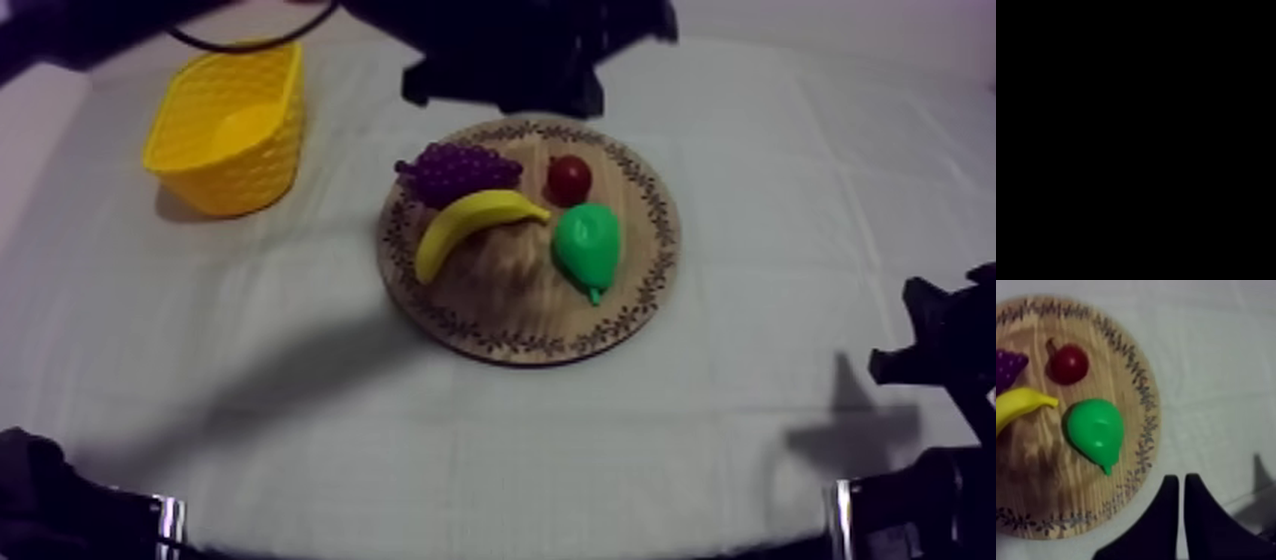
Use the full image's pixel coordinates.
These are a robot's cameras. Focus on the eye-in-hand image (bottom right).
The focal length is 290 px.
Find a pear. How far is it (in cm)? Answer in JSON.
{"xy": [1096, 431], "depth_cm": 31.8}
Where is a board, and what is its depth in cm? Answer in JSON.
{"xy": [1149, 432], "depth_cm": 40.4}
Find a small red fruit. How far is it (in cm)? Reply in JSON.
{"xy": [1069, 364], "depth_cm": 32.5}
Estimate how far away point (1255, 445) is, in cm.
52.3
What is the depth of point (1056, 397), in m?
0.35
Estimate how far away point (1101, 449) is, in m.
0.32
